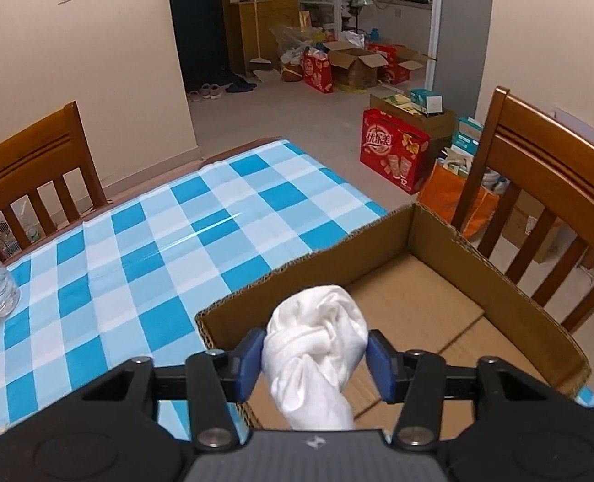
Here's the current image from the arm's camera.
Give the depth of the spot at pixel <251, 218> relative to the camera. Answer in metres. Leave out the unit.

0.471

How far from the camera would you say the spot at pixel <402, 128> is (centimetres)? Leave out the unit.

159.1

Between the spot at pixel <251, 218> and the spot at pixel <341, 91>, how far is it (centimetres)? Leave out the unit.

284.3

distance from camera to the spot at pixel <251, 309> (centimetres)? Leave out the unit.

29.2

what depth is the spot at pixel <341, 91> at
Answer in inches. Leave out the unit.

115.3

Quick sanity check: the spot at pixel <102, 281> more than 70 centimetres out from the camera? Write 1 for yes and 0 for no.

0

